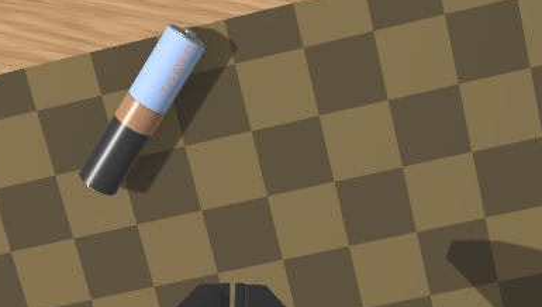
* **distance from point (x=3, y=234) to the battery at pixel (x=142, y=109):** 5 centimeters
* **the battery at pixel (x=142, y=109) camera range:** 20 centimeters
* **point (x=390, y=178) distance to camera:** 21 centimeters
* **estimated 3D distance, point (x=125, y=80) to point (x=444, y=144):** 8 centimeters
